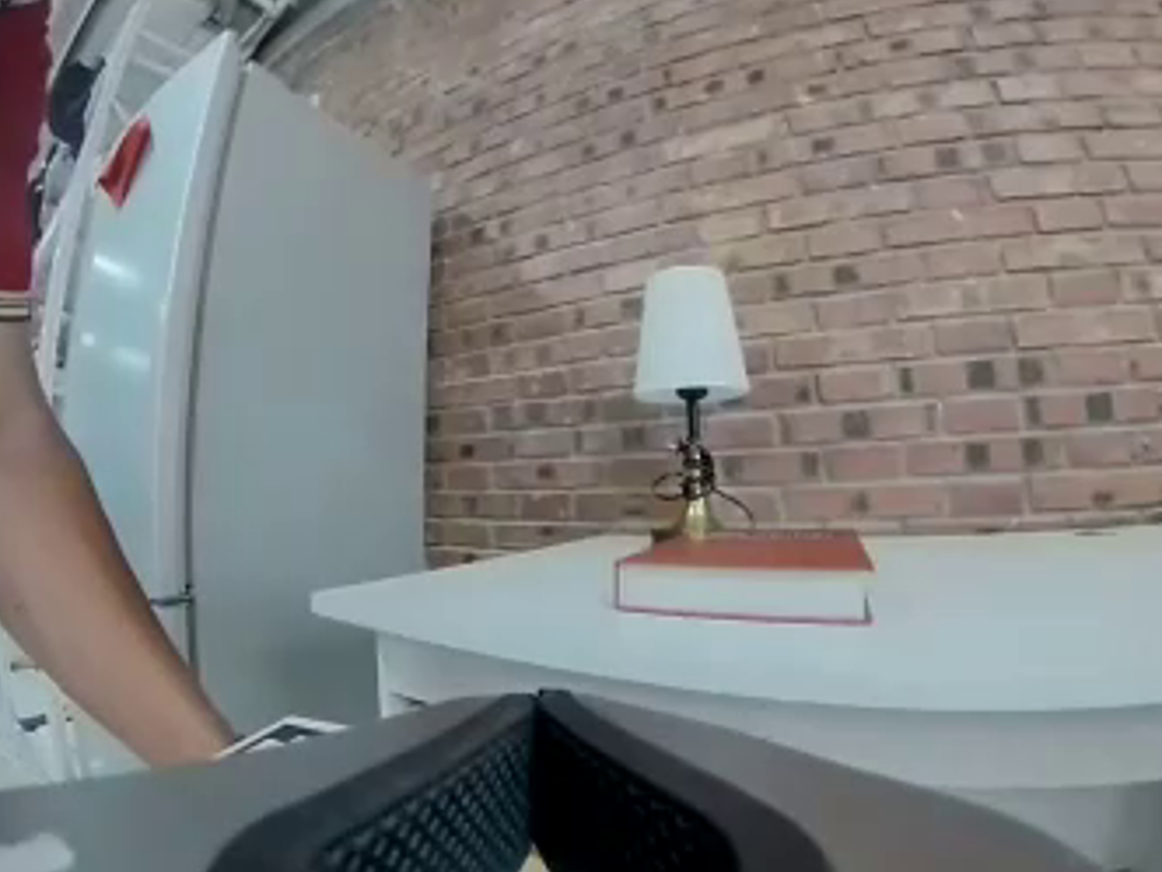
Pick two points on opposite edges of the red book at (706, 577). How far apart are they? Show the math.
Actual size ≈ 16.5 cm
Endpoints: (617, 577), (869, 577)
Apparent size = 869 - 617 = 252 px
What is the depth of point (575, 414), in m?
0.987
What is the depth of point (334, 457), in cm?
86.2
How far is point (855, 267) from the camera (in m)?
0.754
